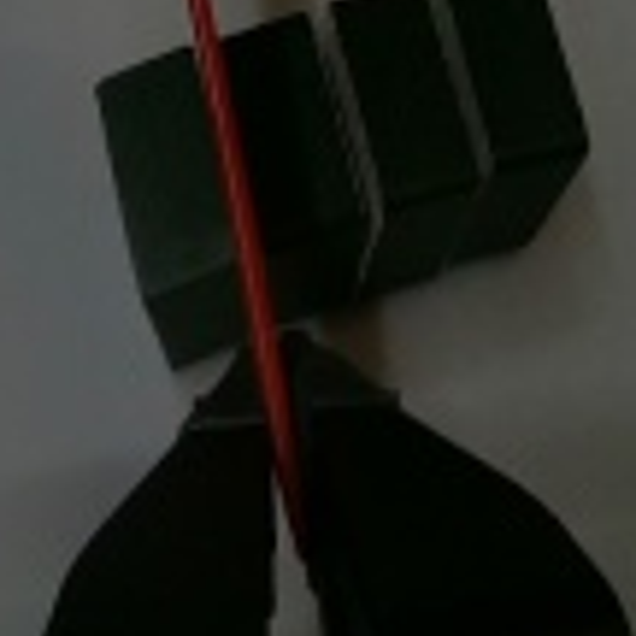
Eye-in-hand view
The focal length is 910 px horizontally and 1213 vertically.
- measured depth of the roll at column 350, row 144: 15 cm
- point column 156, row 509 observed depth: 9 cm
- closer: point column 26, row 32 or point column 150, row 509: point column 150, row 509
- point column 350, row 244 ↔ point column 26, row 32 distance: 9 cm
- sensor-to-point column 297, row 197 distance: 15 cm
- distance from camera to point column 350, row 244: 16 cm
